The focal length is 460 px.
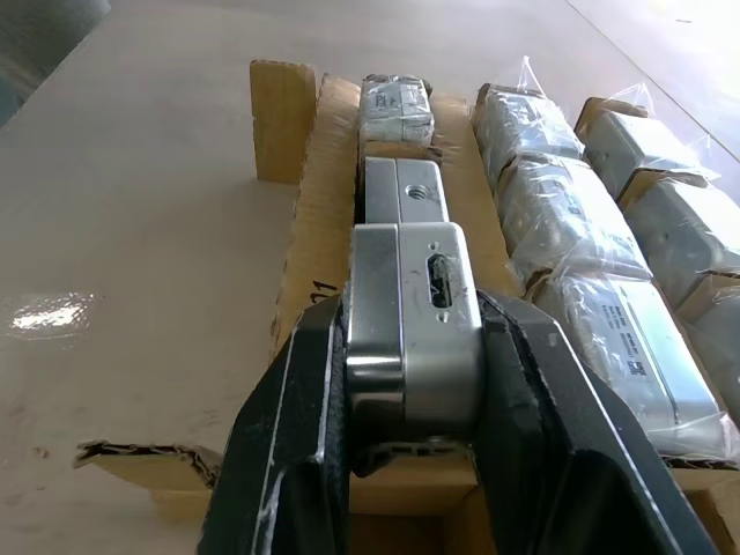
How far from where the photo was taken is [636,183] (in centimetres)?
14.9

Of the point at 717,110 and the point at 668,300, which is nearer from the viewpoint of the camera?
the point at 668,300

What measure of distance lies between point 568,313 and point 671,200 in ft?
0.219

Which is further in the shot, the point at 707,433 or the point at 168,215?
the point at 168,215

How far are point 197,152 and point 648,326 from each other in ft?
0.660

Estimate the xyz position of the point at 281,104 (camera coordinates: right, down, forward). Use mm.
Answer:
(-32, -67, 177)

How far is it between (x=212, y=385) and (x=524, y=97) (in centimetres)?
15.2

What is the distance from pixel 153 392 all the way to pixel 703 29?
54.2 cm

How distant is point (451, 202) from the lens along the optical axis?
143mm

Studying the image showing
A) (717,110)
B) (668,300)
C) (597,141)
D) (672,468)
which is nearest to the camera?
(672,468)

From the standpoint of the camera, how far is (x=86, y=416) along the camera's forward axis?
0.128 metres

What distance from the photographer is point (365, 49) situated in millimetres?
320

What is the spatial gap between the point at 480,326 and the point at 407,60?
0.289m

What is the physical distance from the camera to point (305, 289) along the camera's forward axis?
113 millimetres

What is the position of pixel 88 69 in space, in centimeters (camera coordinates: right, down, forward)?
(-16.3, -12.2, 26.6)

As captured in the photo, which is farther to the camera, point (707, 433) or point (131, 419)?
point (131, 419)

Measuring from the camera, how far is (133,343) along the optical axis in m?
0.146

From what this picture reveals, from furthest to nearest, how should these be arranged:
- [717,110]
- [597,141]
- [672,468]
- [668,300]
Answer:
[717,110] → [597,141] → [668,300] → [672,468]

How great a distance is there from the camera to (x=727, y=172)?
0.828 ft

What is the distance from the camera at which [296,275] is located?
0.383 ft

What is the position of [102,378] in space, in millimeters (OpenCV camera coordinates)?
(-79, 31, 137)

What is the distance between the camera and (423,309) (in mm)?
75
